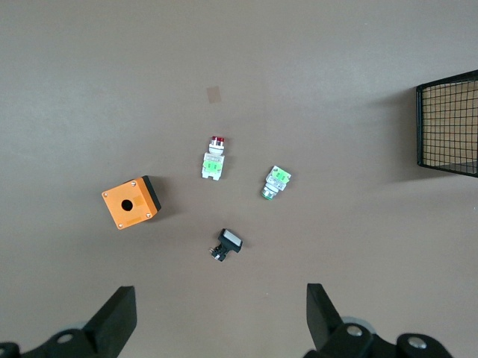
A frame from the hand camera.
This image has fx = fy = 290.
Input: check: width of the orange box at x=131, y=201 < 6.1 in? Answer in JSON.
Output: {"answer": true}
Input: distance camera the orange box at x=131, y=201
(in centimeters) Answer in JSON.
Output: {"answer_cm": 53.1}
